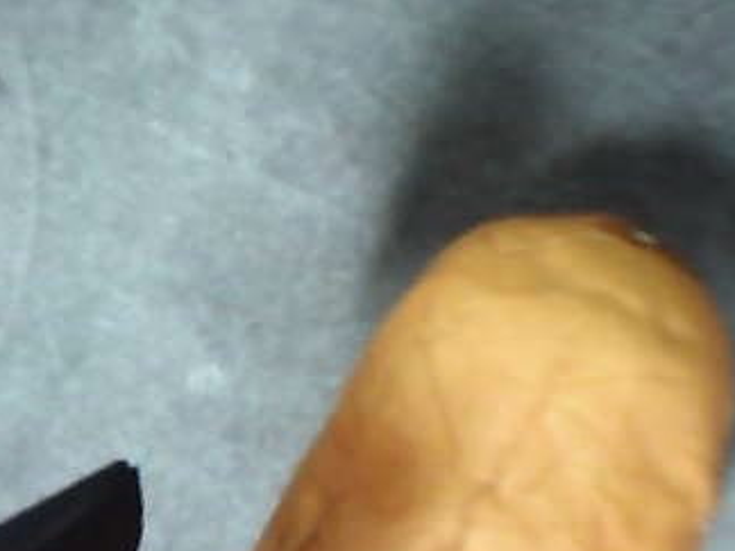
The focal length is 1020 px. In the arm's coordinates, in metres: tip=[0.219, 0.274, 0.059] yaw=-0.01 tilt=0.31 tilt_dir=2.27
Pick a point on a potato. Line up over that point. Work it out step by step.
Potato: pixel (486, 511)
Going straight down, the gripper lands at: (525, 491)
Gap right in the picture ≈ -0.002 m
Gap up in the picture ≈ 0.001 m
Picture right, in the arm's axes = (cos(yaw), sin(yaw)) = (cos(-0.01), sin(-0.01)) = (1.000, -0.010)
Picture up, in the arm's axes = (-sin(yaw), cos(yaw)) = (0.010, 1.000)
Move = gap right × picture right + gap up × picture up = -0.002 × (1.000, -0.010) + 0.001 × (0.010, 1.000) = (-0.002, 0.001) m
Target = tip + move = (0.219, 0.274) + (-0.002, 0.001) = (0.217, 0.275) m
Distance to move = √((-0.002)² + 0.001²) = 0.002 m
Lined up already (within 0.02 m)? 0.002 < 0.02, so yes
